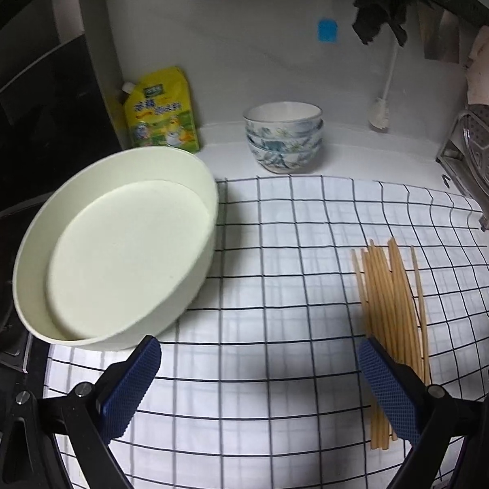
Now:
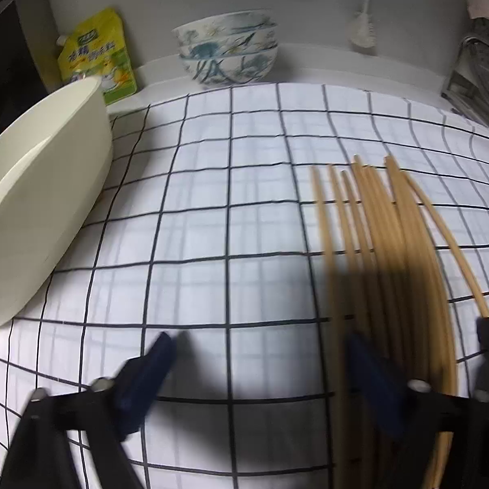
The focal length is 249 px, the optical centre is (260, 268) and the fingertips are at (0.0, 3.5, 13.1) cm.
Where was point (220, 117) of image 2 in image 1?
[285, 203]
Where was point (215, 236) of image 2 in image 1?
[298, 293]
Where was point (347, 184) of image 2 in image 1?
[366, 260]
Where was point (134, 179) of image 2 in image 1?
[234, 247]
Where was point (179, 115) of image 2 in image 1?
[254, 196]
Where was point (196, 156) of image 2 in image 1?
[276, 236]
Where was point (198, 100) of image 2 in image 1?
[266, 184]
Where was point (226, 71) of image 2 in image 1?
[287, 162]
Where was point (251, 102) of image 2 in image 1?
[305, 191]
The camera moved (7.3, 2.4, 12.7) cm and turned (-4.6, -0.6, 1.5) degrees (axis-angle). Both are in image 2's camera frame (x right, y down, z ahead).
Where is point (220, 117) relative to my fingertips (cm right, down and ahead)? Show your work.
In image 1: (285, 203)
Lens distortion: too large to triangulate
Depth: about 20.2 cm
Right of the camera: about -3.8 cm
Down from the camera: about -14.3 cm
Offset = (right, down, depth) - fingertips = (-3.8, -14.3, 20.2) - (0.0, 3.5, 13.1) = (-3.8, -17.8, 7.1) cm
If I closed now, would that point be between the fingertips? no
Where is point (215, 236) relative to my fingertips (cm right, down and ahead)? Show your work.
In image 1: (298, 293)
Lens distortion: small
With the camera's turn undone = (298, 293) rotated by (4.6, 0.6, -1.5) degrees = (301, 272)
Disparity in x = 301 - 215 = 86 px
Pixels from centre = 301 - 260 = 41 px
Depth = (focal length * move right - pixels from centre * move ahead) / disparity = (249 * 7.3 - 41 * 12.7) / 86 = (1817.7 - 520.7) / 86 = 1297 / 86 = 15.1 cm
Right of the camera = (x - centre x) * depth / focal length = (215 - 260) * 15.1 / 249 = -2.7 cm
Down from the camera = (y - centre y) * depth / focal length = (236 - 268) * 15.1 / 249 = -1.9 cm
Offset = (right, down, depth) - fingertips = (-2.7, -1.9, 15.1) - (0.0, 3.5, 13.1) = (-2.7, -5.4, 2.0) cm
If I closed now, would that point be between the fingertips? no
